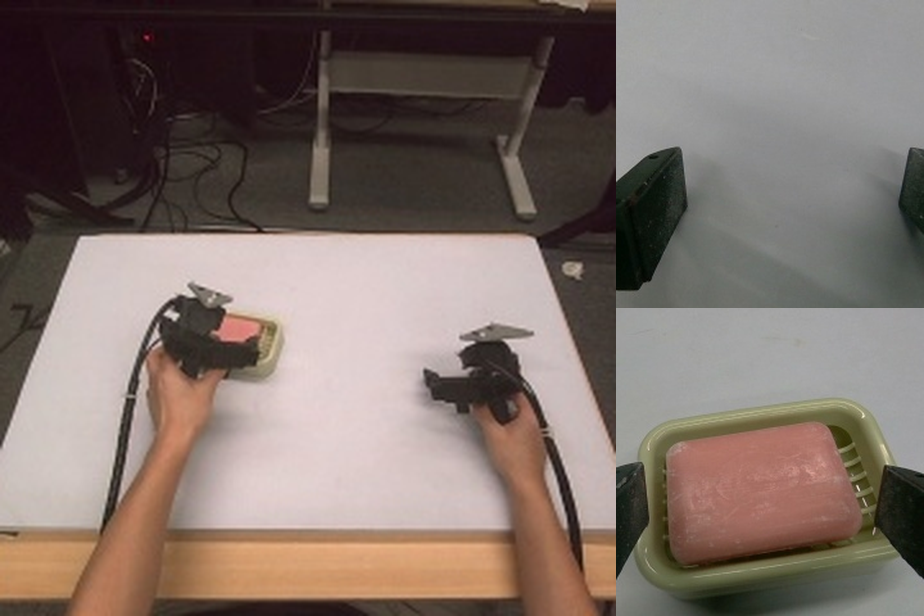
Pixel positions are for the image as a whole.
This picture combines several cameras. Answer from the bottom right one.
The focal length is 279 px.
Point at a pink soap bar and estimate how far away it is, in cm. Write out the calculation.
Location: (760, 492)
Opposite edges: (668, 506), (852, 477)
Size in the image = sqrt((852 - 668)^2 + (506 - 477)^2) = 186 px
Physical size ≈ 7.6 cm
Depth = focal length * physical size / size in the image = 279 * 7.6 / 186 = 11.4 cm
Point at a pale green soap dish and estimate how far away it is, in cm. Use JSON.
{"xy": [745, 580], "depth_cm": 11.0}
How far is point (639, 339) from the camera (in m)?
0.23
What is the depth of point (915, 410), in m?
0.18
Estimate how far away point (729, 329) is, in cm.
23.1
